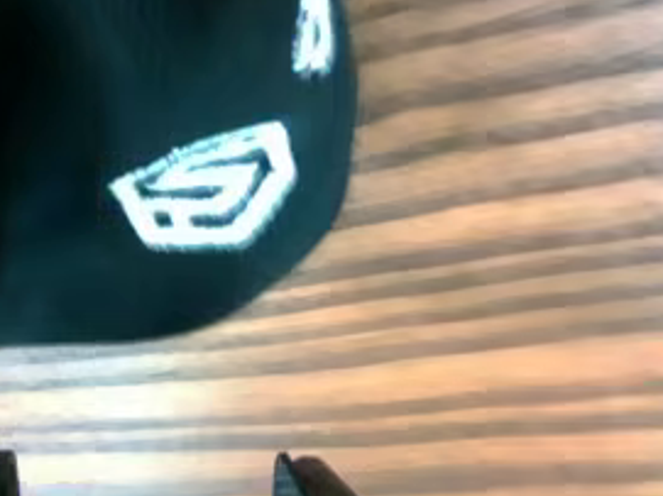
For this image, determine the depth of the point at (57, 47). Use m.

0.089

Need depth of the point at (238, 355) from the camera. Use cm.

14.1

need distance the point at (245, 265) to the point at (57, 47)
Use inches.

1.8

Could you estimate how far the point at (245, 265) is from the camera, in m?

0.120

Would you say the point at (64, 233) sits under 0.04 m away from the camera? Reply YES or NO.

NO

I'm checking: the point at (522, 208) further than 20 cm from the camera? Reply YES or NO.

NO

